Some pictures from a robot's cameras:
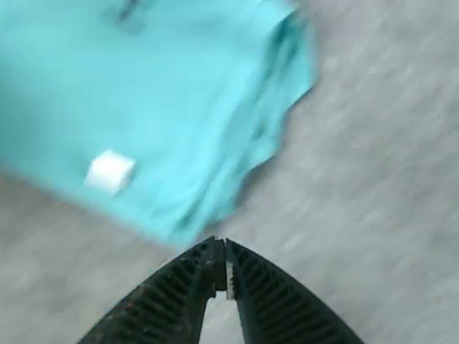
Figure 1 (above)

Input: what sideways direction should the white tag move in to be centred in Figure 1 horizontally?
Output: Right
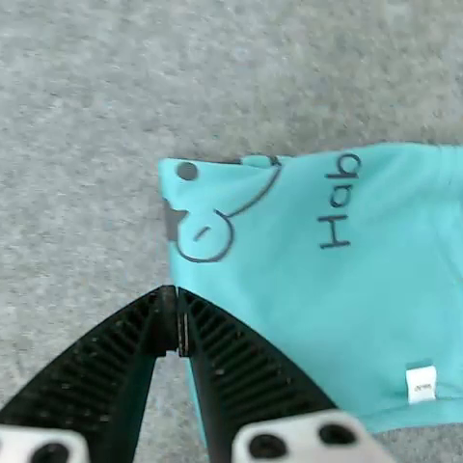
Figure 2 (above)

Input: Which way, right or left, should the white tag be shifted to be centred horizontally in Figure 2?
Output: Left
